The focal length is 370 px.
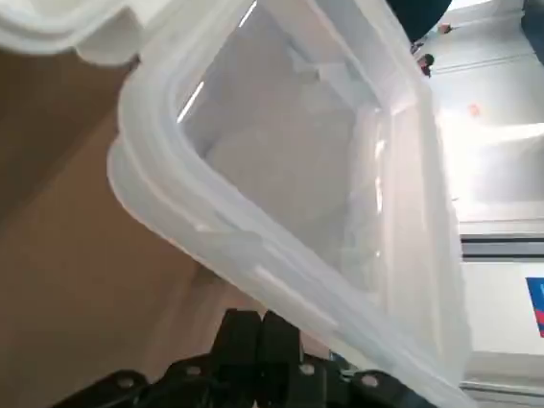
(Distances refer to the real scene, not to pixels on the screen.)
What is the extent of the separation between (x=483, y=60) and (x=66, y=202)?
616.7 centimetres

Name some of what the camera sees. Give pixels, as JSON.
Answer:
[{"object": "lid", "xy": [303, 169]}]

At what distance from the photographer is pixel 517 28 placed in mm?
5210

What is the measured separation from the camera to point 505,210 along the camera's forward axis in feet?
13.060

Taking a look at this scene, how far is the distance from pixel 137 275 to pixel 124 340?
0.124ft

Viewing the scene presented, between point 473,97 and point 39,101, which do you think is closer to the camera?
point 39,101

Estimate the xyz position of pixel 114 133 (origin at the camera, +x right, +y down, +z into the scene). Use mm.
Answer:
(-91, -41, 219)

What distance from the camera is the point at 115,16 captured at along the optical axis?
8.6cm

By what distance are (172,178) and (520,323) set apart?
144.16 inches

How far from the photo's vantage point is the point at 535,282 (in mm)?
3045

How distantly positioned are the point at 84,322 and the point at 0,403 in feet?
0.152

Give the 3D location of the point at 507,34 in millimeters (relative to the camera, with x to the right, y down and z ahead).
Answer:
(3385, -2449, 5219)

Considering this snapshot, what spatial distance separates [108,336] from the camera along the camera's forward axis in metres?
0.205

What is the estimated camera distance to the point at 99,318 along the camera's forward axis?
0.657 ft

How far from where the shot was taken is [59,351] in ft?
0.585

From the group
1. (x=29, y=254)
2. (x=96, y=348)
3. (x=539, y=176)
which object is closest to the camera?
(x=29, y=254)

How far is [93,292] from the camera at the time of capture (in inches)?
7.80

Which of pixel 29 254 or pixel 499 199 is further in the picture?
pixel 499 199
